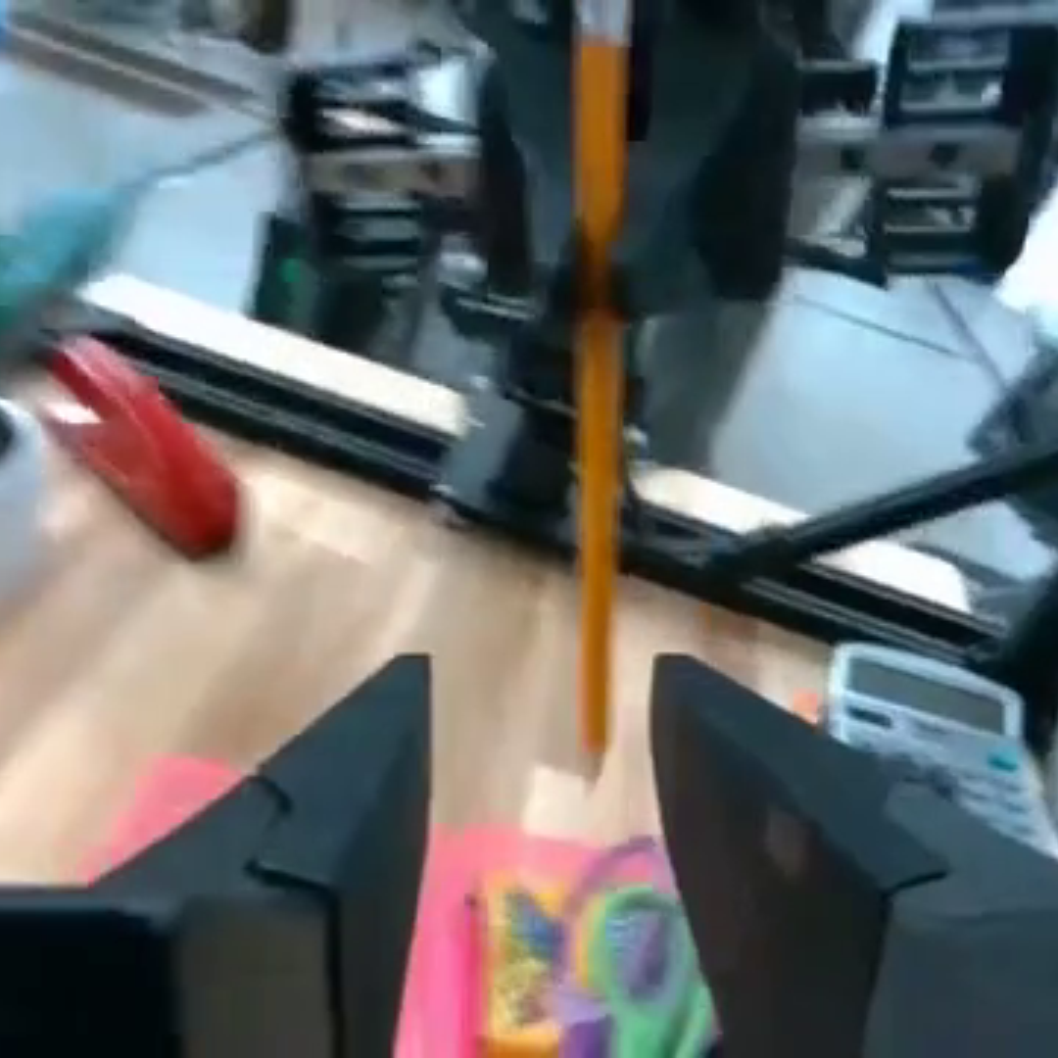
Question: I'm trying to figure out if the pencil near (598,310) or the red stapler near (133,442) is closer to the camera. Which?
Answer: the pencil

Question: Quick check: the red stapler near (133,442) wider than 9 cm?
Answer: no

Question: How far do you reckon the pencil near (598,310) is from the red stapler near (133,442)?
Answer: 40.3 cm

